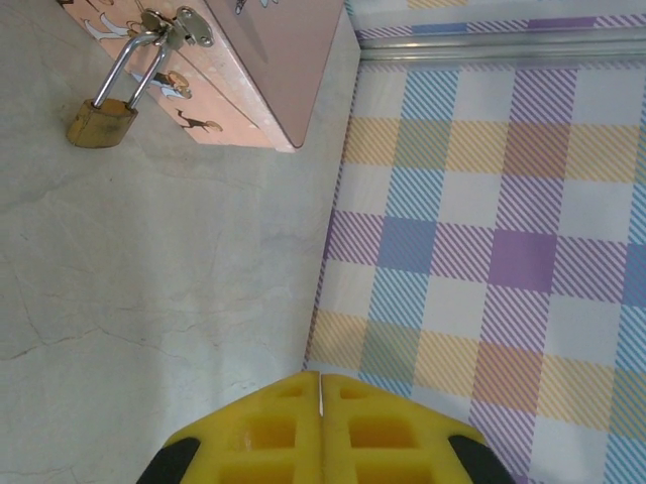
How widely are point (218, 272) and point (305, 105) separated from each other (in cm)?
17.0

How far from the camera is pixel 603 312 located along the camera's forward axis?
55.9 centimetres

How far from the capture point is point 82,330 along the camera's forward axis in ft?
0.78

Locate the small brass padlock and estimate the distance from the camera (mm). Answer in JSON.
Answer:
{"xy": [101, 121], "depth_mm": 205}

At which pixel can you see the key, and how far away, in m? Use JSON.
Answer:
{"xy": [321, 393], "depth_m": 0.078}

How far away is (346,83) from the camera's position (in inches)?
24.75

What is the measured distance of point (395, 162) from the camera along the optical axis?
69.0 cm

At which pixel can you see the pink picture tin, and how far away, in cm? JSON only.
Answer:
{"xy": [273, 61], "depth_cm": 23.6}

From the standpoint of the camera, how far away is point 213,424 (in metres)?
0.07

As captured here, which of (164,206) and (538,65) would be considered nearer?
(164,206)

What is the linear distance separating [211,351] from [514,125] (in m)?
0.57

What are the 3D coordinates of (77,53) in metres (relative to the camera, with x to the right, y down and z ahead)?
(-0.129, -0.102, 0.210)

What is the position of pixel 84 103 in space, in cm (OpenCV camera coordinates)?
(-11.7, -7.1, 19.8)

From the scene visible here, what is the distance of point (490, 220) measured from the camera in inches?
24.66

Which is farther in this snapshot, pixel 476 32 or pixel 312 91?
pixel 476 32

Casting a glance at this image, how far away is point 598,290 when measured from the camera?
565 millimetres

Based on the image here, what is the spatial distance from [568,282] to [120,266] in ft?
1.95

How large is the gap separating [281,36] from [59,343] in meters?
0.22

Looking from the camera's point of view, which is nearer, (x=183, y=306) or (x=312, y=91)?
(x=312, y=91)

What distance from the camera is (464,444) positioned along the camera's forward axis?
0.06 m
